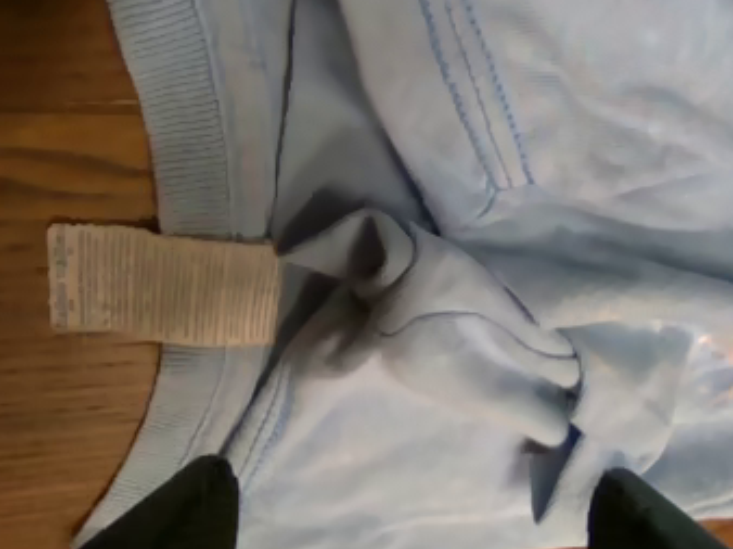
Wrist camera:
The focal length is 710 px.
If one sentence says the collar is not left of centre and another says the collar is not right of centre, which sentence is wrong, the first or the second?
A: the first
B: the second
A: the first
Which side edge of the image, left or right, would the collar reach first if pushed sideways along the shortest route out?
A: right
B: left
B: left
